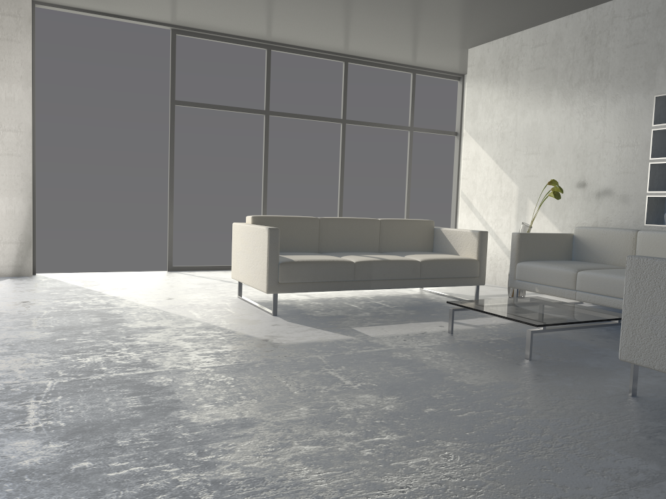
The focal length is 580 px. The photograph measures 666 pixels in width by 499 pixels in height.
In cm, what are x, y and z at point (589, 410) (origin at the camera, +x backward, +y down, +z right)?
(-223, 62, 99)

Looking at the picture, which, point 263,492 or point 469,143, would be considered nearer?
point 263,492

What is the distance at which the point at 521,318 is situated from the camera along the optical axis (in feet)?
10.1

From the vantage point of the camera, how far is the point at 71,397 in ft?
7.10

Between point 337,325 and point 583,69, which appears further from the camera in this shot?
point 583,69

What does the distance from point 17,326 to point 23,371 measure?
96 centimetres

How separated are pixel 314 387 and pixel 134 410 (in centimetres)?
71

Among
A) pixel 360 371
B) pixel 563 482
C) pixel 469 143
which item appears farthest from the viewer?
pixel 469 143

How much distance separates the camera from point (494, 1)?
482cm

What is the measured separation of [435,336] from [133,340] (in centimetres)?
171

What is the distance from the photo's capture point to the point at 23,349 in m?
2.80

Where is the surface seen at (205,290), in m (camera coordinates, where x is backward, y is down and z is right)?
(-4.87, 0.34, -1.08)

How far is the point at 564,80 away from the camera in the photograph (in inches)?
202

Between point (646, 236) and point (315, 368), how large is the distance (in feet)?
9.44

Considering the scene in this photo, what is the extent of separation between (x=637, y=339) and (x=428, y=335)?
130cm

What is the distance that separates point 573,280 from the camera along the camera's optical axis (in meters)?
4.02

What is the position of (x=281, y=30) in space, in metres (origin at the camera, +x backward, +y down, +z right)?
(-5.83, -2.22, -0.52)

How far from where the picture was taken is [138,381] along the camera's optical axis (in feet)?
7.80

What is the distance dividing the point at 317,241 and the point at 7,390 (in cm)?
271

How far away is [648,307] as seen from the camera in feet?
7.47

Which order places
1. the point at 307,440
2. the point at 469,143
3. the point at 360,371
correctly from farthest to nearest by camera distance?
the point at 469,143
the point at 360,371
the point at 307,440

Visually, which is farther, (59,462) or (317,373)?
(317,373)

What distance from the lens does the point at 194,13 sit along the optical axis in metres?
5.40
